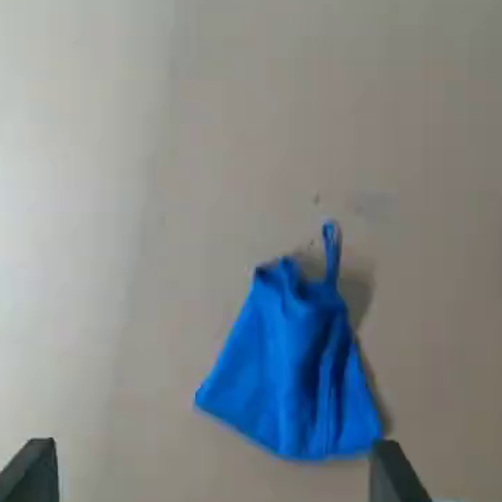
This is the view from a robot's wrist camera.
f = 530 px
The lateral move that lines the hand up with the blue dishcloth @ <286, 383> is 39mm to the right.
For the fingertips to be even with the blue dishcloth @ <286, 383>, the arm must advance 260mm.
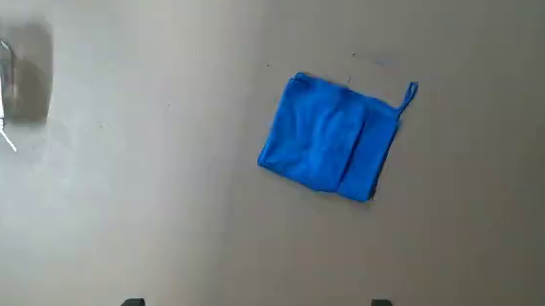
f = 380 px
The lateral move that lines the hand up with the blue dishcloth @ <332, 133> is 79mm to the right.
For the fingertips to be even with the blue dishcloth @ <332, 133>, the arm must advance 399mm.
